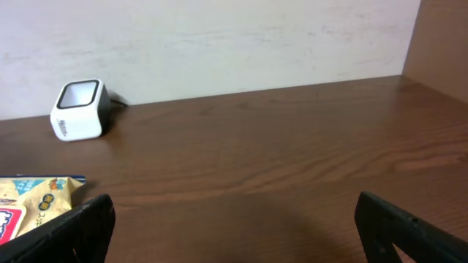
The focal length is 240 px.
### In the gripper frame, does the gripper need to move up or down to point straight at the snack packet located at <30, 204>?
Down.

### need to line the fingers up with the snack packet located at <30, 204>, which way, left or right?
Left.

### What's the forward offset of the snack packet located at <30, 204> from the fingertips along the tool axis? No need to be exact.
14 cm.

